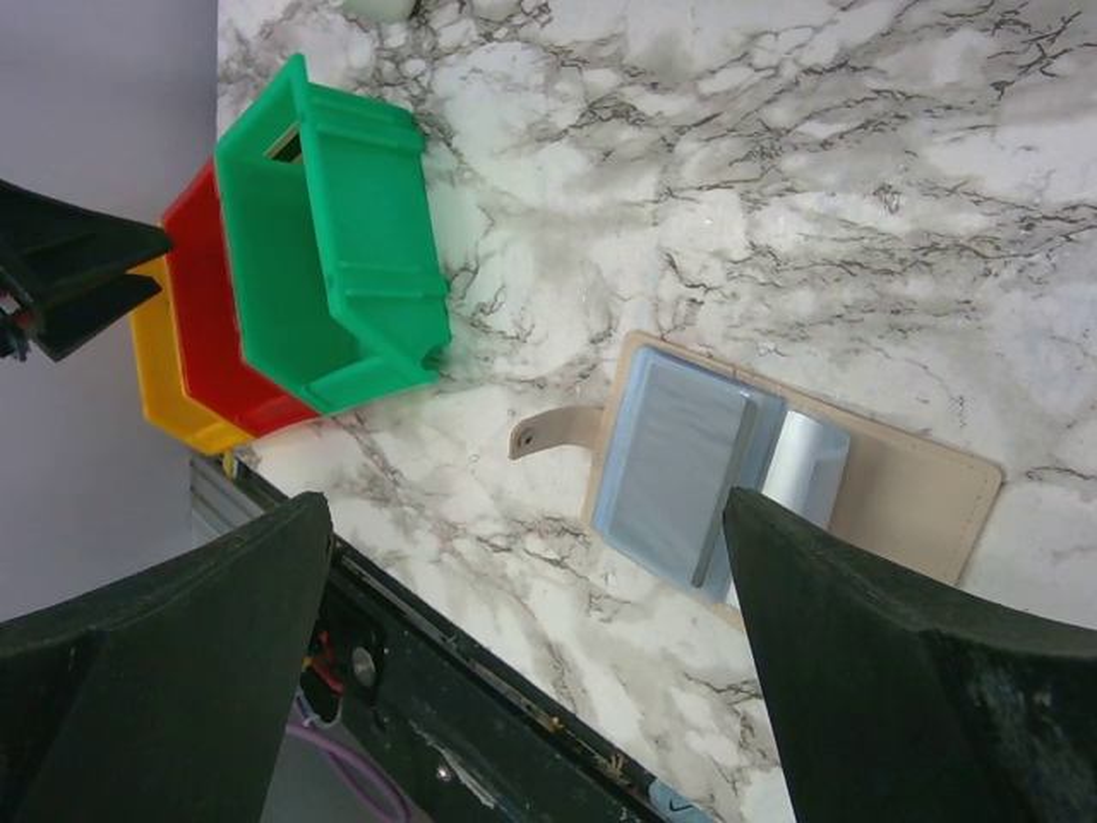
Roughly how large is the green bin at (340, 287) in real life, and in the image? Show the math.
Physical size ≈ 18.2 cm
Edge pixels: (309, 82), (357, 403)
Size in the image = sqrt((357 - 309)^2 + (403 - 82)^2) = 325 px
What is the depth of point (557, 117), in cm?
33.3
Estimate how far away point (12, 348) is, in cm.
37.0
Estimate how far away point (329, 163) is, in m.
0.353
